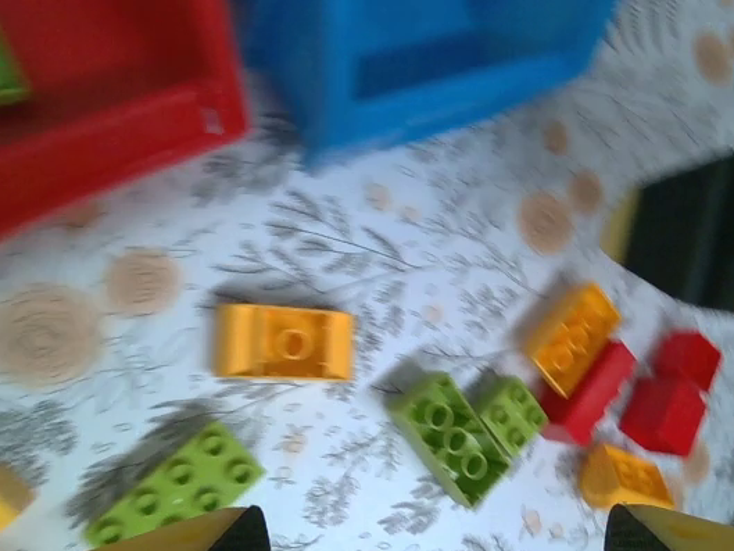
### If the lime green lego at 439,422 were turned to face toward the red studded plastic brick at 663,415, which way would it face in the image, left or right?
Right.

### Where, left or right, would the red studded plastic brick at 663,415 be in a left-right mirrored copy of the picture?
Left.

### To reach the red plastic bin at 133,79 from the image centre, should the gripper move towards or away from the image's right edge?
Away from.

